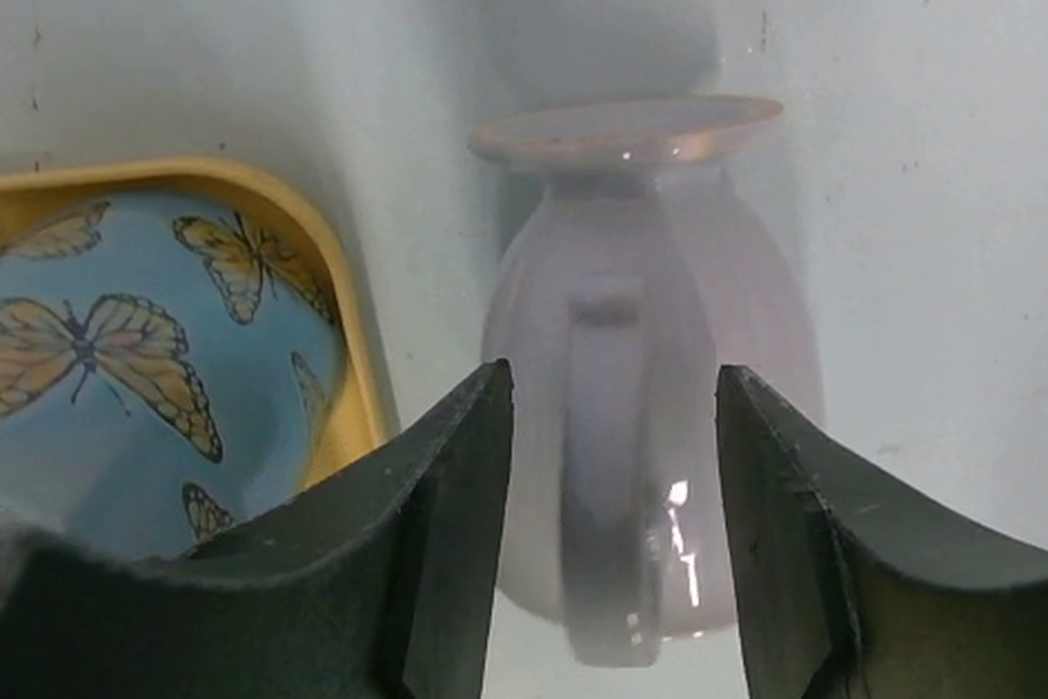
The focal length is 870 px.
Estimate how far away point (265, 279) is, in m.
0.191
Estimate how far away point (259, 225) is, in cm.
20.4
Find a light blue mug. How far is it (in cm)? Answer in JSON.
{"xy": [116, 381], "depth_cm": 13.8}
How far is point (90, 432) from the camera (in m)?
0.127
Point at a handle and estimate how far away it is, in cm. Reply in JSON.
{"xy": [606, 530], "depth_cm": 14.8}
